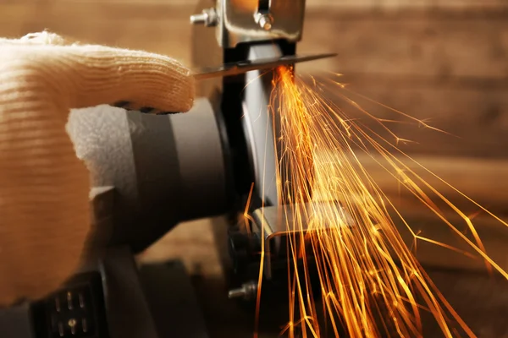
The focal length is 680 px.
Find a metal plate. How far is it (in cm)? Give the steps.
Position in the image: (255, 65)
Endpoints: (194, 75), (336, 55)
Size in the image = √((336 - 194)² + (75 - 55)²) = 143 px
Physical size ≈ 6.2 cm
Distance from the camera = focal length × physical size / size in the image = 680 × 6.2 / 143 = 29.5 cm
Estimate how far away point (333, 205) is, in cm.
28.8
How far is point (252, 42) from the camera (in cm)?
32.2
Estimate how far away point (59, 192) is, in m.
0.224
